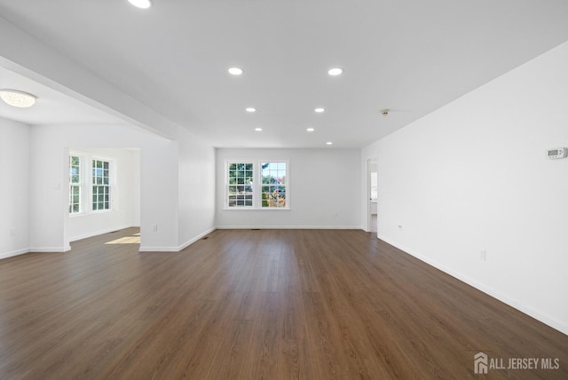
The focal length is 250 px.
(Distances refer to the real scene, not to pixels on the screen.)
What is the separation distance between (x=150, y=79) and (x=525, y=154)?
4.08 meters

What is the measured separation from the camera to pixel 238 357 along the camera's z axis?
1.90 metres

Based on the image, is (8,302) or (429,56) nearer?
(429,56)

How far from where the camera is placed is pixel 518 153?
261 centimetres

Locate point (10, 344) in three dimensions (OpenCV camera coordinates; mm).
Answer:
(-2224, 1258, 2041)

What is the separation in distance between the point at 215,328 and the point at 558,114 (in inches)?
143

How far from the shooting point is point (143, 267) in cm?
406

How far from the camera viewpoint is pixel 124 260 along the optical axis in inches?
175

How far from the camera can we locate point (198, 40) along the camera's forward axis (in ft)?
6.88

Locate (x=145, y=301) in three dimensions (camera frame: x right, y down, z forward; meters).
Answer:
(-1.56, 1.26, 2.84)

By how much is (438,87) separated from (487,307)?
2.55 metres

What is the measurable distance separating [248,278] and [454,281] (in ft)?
9.24

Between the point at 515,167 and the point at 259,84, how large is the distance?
2.92 m

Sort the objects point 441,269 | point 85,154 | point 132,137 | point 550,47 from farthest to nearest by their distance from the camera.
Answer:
point 85,154
point 132,137
point 441,269
point 550,47

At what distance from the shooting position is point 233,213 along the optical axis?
7891 millimetres

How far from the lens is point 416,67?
8.39 feet

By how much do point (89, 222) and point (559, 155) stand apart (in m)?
8.83

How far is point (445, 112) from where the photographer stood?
375cm

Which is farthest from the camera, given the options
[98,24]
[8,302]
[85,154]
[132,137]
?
[85,154]

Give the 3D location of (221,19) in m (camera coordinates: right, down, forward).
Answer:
(-0.46, -1.25, 1.85)

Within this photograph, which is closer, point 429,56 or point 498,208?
point 429,56

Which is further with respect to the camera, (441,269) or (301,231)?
(301,231)

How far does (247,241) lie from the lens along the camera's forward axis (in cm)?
596
